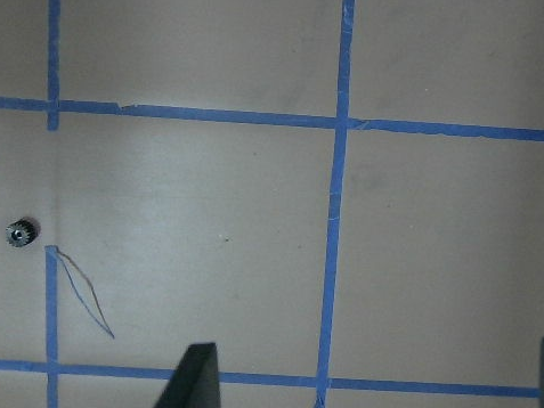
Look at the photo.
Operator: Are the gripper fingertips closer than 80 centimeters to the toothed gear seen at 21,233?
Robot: Yep.
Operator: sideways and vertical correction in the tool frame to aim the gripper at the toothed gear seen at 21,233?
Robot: 28.7 centimeters left, 3.7 centimeters down.
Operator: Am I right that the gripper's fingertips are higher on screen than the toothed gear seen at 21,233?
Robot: Nope.
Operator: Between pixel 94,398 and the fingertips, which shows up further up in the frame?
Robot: The fingertips.
